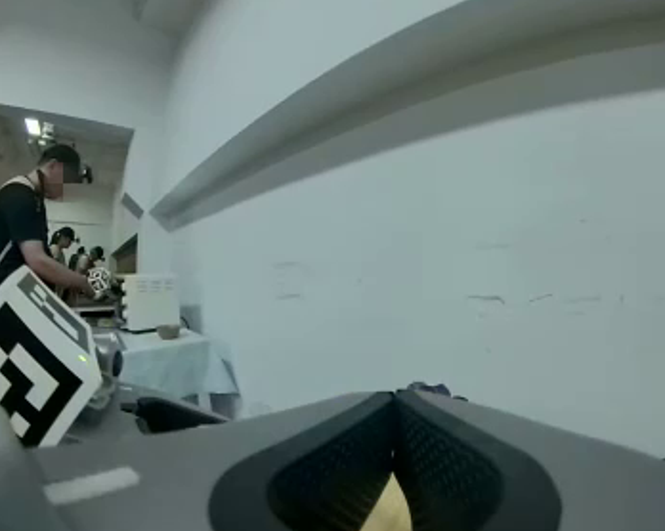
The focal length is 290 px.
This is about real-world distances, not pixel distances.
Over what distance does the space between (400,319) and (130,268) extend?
4428 mm

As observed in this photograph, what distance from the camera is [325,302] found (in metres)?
0.788

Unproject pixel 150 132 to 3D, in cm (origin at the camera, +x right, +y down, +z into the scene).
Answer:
(-145.1, -98.6, 201.2)

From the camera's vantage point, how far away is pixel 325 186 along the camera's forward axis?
0.790m

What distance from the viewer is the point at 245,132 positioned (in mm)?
863

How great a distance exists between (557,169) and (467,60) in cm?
30.2

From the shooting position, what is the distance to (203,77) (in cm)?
126.9

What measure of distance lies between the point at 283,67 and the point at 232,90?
36.0 centimetres

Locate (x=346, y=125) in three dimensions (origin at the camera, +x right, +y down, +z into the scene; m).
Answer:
(0.029, -0.378, 0.731)

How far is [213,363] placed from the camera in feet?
3.853

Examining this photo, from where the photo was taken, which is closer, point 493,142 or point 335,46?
point 493,142

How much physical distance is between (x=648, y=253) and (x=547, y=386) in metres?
0.278

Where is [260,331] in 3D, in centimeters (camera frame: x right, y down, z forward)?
(-26.1, 23.7, 104.9)

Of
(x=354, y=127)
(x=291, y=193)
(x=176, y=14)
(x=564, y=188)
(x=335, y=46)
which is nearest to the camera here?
(x=564, y=188)

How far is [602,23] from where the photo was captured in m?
0.265

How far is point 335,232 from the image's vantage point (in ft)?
2.490

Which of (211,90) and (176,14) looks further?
(176,14)

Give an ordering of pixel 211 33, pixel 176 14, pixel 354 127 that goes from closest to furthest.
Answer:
pixel 354 127
pixel 211 33
pixel 176 14

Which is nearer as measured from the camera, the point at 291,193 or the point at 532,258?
the point at 532,258

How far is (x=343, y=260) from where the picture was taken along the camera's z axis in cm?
73.9

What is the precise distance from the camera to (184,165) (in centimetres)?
130.8

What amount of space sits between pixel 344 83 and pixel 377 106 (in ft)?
0.346

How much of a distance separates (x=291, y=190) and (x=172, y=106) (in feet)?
4.951
